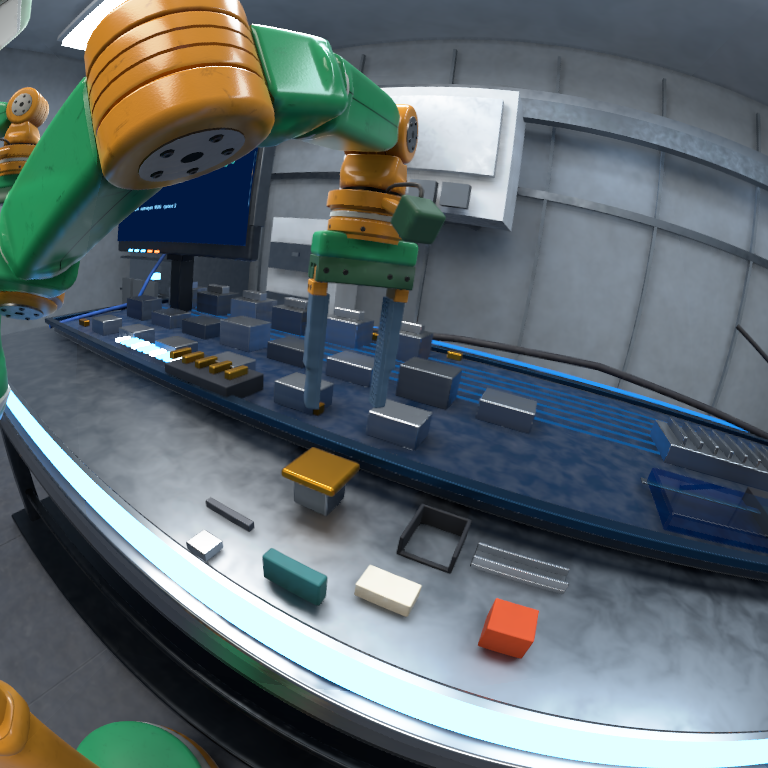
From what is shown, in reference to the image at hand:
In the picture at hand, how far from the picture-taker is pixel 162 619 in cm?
103.4

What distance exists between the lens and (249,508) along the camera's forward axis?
541 millimetres

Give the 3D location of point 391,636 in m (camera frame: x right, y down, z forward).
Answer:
(0.008, 0.277, 0.369)

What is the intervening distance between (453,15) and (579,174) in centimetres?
156.5

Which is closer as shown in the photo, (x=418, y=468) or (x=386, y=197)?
(x=386, y=197)

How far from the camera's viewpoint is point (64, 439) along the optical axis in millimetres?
582

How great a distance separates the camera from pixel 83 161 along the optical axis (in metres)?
0.10

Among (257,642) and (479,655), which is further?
(479,655)

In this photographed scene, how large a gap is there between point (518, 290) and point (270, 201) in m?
2.47

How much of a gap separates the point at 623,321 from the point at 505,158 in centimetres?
146.0

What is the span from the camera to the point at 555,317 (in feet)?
8.85

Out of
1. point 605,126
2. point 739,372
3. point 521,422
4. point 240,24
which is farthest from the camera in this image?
point 739,372

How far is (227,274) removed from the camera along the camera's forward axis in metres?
3.35

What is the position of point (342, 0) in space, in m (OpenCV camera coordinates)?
(-0.308, -2.850, 1.903)

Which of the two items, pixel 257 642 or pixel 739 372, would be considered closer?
pixel 257 642

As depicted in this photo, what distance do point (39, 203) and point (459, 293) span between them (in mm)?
2994

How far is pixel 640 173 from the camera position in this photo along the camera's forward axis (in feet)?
6.99

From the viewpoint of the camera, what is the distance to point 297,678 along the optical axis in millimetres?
281

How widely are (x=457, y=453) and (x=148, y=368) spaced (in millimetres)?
740

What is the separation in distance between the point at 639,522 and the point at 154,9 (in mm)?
775

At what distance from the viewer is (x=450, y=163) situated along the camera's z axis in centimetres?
200.7

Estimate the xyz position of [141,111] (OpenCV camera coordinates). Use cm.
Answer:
(-7.6, -8.5, 8.5)

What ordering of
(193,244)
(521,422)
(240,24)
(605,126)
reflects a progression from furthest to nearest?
(605,126) → (193,244) → (521,422) → (240,24)
